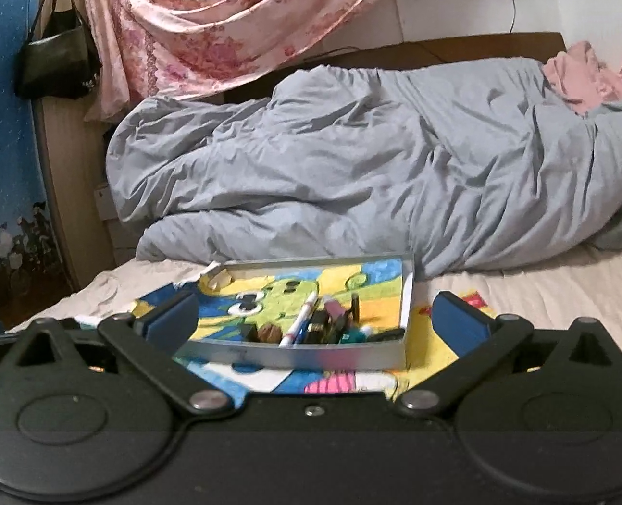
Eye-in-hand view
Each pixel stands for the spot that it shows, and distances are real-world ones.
The distance from pixel (553,157) to pixel (237,338) is 52.8 centimeters.
The nearer to the camera, of pixel (553,157) and pixel (360,164), is pixel (553,157).
Along the camera's viewing axis, pixel (499,114) is 58.5 centimeters out.
Checking pixel (356,120) against pixel (237,338), the one with less depth is pixel (237,338).
